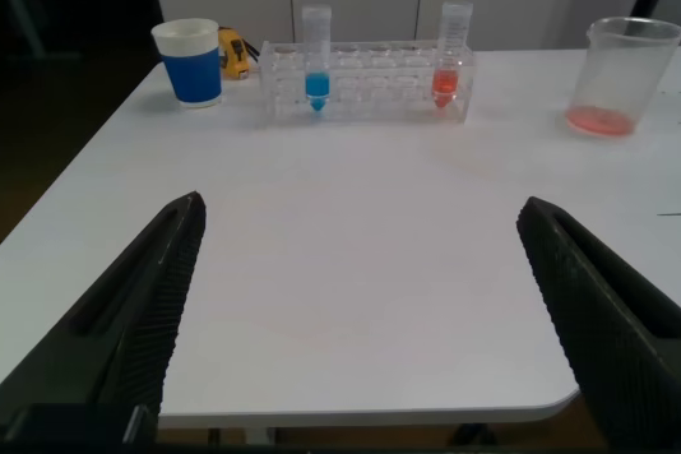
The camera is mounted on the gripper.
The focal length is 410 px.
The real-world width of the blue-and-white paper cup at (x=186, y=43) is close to 6.3 cm.
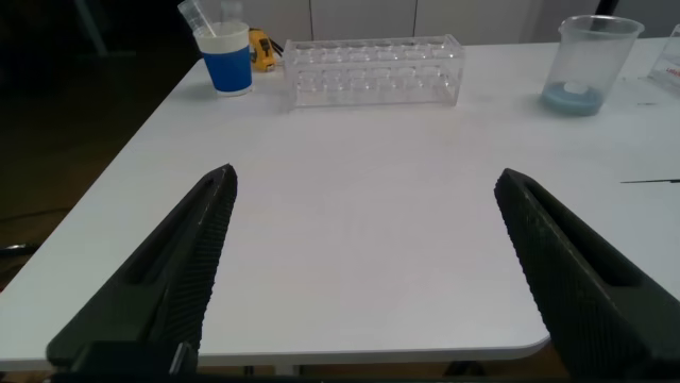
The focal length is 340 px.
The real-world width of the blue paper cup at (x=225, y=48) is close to 6.4 cm.
